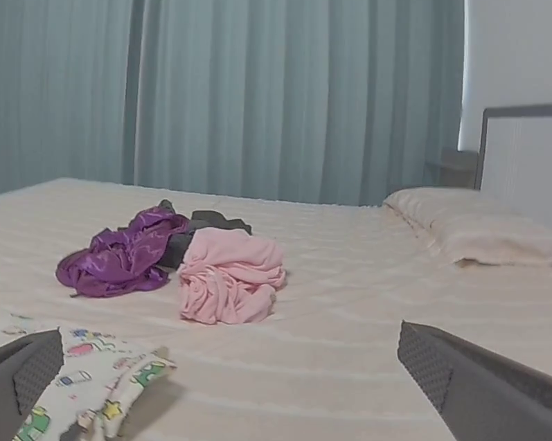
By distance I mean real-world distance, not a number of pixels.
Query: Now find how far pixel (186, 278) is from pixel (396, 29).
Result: 165.9 centimetres
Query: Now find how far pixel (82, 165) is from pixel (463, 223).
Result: 194.9 centimetres
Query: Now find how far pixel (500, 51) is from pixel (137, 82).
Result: 180.3 centimetres
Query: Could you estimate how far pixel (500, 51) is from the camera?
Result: 131.8 centimetres
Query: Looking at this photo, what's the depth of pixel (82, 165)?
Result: 191.7 centimetres
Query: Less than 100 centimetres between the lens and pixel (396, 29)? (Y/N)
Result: N
